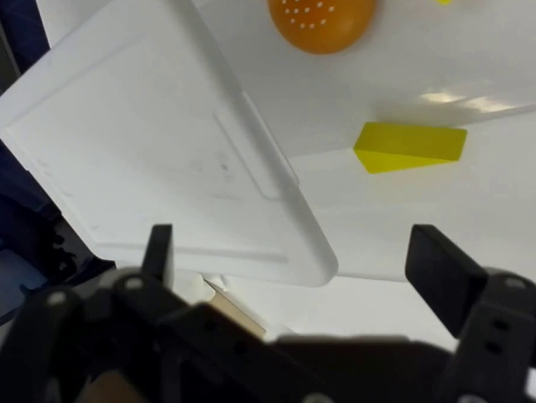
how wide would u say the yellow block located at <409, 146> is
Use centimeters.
The yellow block located at <409, 146>: about 3.2 cm.
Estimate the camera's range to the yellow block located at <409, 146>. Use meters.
Roughly 0.299 m from the viewpoint.
